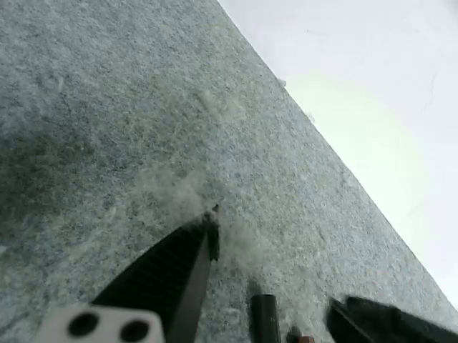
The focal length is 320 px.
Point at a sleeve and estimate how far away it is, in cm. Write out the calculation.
Position in the image: (265, 319)
Endpoints: (251, 320), (277, 317)
Apparent size = √((277 − 251)² + (320 − 317)²) = 26 px
True size ≈ 1.9 cm
Distance from the camera = focal length × true size / apparent size = 320 × 1.9 / 26 = 23.4 cm
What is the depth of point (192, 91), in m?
0.294
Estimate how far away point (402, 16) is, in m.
0.352
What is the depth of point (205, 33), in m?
0.354
